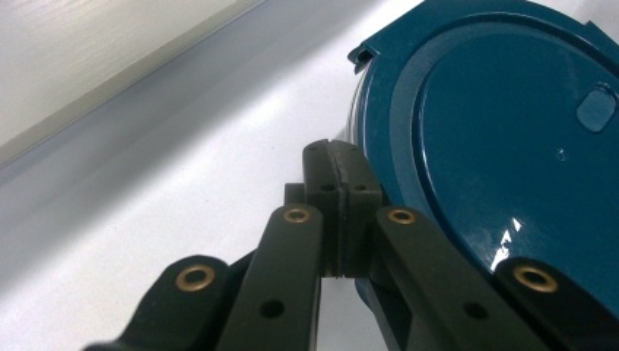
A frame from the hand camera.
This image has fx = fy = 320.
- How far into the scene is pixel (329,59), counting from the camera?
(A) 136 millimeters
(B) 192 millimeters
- B
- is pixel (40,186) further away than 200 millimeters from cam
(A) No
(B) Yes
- A
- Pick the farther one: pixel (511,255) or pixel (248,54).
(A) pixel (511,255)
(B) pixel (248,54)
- B
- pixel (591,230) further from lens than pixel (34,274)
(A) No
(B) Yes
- A
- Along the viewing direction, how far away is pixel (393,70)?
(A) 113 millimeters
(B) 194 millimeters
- A
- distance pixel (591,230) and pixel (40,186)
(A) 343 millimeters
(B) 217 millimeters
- B
